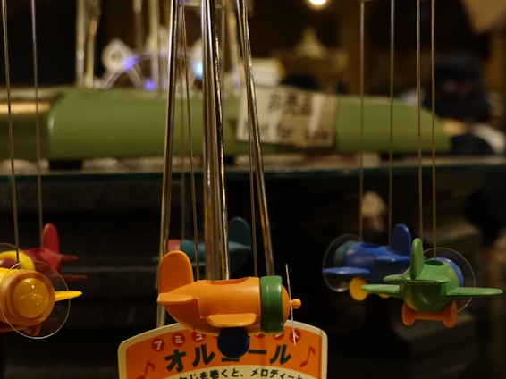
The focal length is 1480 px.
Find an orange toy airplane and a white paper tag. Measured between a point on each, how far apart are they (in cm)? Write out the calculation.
Orange toy airplane: at (223, 304), depth ≈ 44.4 cm
White paper tag: at (290, 117), depth ≈ 69.3 cm
Difference in the image plane ≈ 8.7 cm
Depth difference = 69.3 − 44.4 = 24.9 cm
Total distance = √(difference in the image plane² + depth difference²) = √(8.7² + 24.9²) = 26.4 cm
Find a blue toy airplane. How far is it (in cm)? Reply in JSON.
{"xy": [366, 262], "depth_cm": 52.4}
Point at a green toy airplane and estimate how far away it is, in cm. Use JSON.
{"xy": [429, 288], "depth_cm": 46.7}
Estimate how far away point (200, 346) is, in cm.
49.7
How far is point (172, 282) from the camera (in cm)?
45.6
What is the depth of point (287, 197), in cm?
67.3
